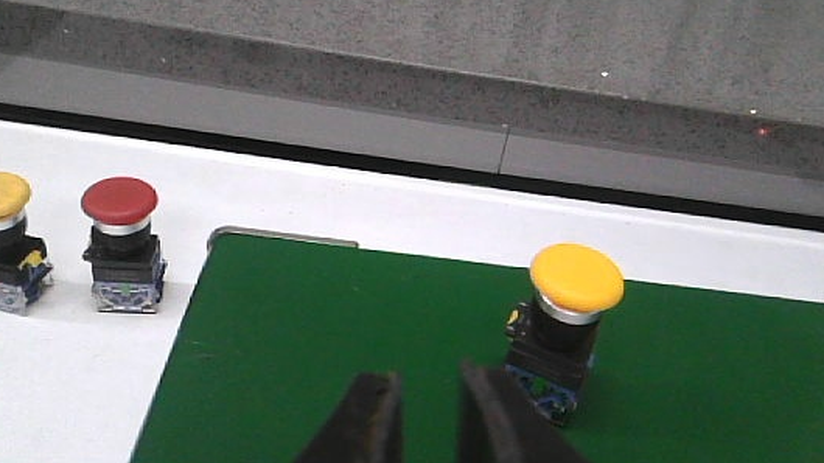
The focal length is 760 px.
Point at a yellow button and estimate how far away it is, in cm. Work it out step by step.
Location: (576, 277)
Edge pixels: (532, 277), (622, 277)
Size in pixels = 622 - 532 = 90 px
Real size ≈ 3.8 cm
Depth = focal length * real size / size in pixels = 760 * 3.8 / 90 = 32.1 cm
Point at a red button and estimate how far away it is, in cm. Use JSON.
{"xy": [117, 201], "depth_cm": 41.1}
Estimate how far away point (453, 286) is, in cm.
40.5
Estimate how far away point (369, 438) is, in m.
0.093
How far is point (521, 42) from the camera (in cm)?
59.8
